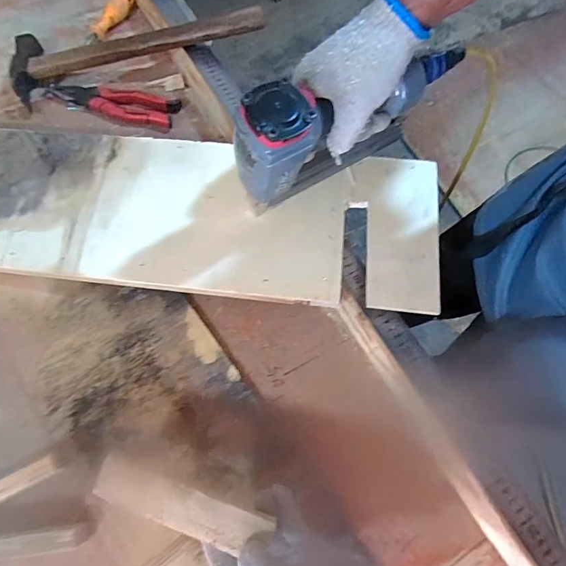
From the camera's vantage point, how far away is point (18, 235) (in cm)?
45.4

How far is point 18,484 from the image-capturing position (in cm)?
36.0

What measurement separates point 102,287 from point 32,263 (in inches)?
3.17

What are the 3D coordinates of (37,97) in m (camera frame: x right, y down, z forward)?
(-0.384, -0.289, 0.591)

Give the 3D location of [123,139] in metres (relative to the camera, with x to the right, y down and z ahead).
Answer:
(-0.208, -0.186, 0.495)

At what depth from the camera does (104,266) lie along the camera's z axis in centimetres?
44.1

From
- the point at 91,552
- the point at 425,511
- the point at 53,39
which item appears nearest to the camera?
the point at 91,552

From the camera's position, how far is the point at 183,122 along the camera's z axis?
23.22 inches

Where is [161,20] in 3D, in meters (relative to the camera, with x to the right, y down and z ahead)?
(-0.198, -0.425, 0.624)

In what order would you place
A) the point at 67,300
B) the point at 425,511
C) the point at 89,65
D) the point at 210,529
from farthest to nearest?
1. the point at 89,65
2. the point at 67,300
3. the point at 425,511
4. the point at 210,529

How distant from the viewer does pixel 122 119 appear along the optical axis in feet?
1.879

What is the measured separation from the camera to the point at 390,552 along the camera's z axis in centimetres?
39.5

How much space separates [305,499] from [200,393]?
0.159 m

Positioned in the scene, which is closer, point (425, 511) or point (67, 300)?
point (425, 511)

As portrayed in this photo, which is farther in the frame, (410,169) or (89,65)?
(89,65)

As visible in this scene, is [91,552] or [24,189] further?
[24,189]

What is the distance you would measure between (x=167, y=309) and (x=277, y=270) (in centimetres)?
14.4

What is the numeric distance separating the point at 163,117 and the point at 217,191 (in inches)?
8.07

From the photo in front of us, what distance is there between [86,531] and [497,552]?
1.383 feet

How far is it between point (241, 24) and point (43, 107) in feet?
1.074

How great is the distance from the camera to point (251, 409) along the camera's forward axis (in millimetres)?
434

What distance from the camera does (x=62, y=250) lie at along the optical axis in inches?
17.51

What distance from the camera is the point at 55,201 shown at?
469 mm
